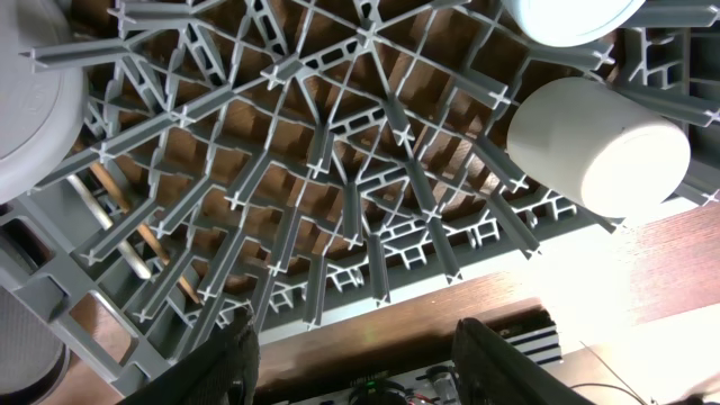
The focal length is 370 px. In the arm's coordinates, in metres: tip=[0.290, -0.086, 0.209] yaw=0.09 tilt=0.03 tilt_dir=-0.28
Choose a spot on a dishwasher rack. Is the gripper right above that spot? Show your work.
Dishwasher rack: pixel (339, 169)
Spot straight below the gripper: (351, 135)
Gap right in the image ≈ -0.009 m
Gap up in the image ≈ -0.026 m
Image right, in the arm's axes = (cos(yaw), sin(yaw)) = (cos(0.09), sin(0.09)) = (0.996, 0.090)
Image up, in the arm's axes = (-sin(yaw), cos(yaw)) = (-0.090, 0.996)
Move = gap right * image right + gap up * image up = -0.009 * (0.996, 0.090) + (-0.026) * (-0.090, 0.996) = (-0.007, -0.027) m
Goal = tip + move = (0.290, -0.086) + (-0.007, -0.027) = (0.283, -0.113) m
Length of the move = sqrt((-0.007)^2 + (-0.027)^2) = 0.028 m
Lined up (within 0.02 m)? 0.028 >= 0.02, so no
